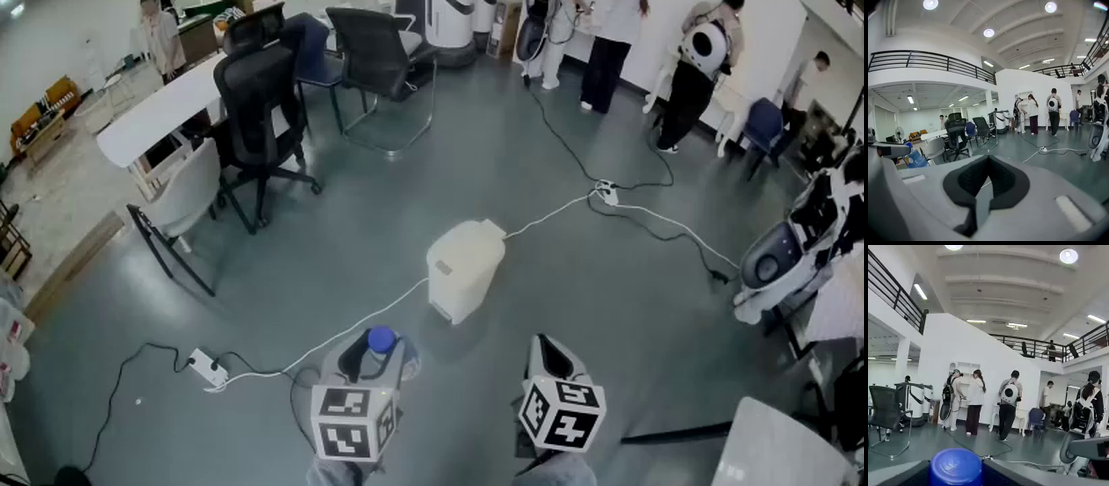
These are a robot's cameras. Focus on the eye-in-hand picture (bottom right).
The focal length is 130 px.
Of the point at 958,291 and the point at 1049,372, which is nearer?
the point at 1049,372

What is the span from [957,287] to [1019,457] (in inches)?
296.38

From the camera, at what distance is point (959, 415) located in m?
3.999

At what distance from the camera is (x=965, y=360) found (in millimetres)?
4240

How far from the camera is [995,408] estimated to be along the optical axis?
370.1cm

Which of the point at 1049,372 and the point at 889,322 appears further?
the point at 1049,372

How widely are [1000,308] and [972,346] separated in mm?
4935

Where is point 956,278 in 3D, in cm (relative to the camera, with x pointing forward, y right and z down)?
(593.2, -131.2, -420.3)

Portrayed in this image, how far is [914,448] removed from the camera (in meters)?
1.621

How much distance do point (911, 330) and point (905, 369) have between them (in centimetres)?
122.6

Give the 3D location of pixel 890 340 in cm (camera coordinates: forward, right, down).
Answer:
(392.1, -334.6, -104.9)

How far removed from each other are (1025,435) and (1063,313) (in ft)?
20.467

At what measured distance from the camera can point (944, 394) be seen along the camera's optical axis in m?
3.089

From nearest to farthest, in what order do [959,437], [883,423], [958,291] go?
1. [883,423]
2. [959,437]
3. [958,291]

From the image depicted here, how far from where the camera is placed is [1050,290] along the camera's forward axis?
610.4 cm

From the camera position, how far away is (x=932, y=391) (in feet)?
12.496

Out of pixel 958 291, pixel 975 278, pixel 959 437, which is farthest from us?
pixel 958 291

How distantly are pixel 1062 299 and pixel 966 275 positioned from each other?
4753mm

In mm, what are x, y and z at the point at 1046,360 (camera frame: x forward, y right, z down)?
(6177, 2668, -276)

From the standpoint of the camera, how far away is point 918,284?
519.5cm

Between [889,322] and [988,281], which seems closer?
[889,322]

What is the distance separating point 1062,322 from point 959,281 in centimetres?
551.6

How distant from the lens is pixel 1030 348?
21.351 ft
